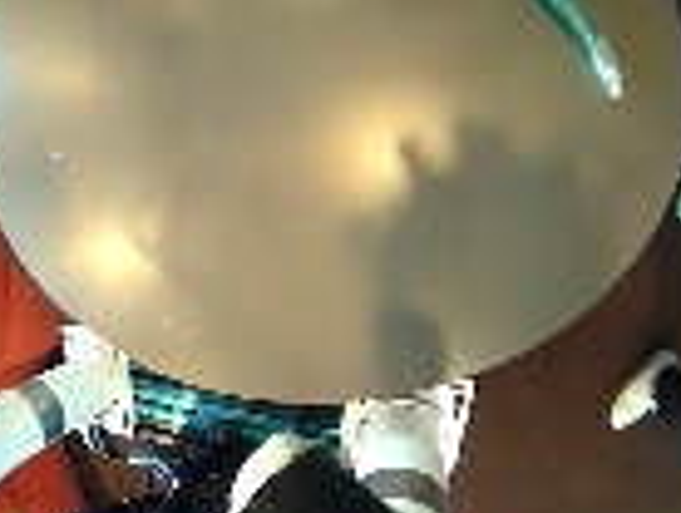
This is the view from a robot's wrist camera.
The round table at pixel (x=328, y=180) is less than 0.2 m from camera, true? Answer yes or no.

No

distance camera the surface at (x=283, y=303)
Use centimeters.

Roughly 34.3 cm from the viewpoint.

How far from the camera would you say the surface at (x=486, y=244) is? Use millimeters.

313 mm from the camera.

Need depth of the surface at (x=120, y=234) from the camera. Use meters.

It's 0.362 m away.

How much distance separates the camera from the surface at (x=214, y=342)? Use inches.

Its depth is about 14.1 in.

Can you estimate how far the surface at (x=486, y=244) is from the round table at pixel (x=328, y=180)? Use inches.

~5.4 in

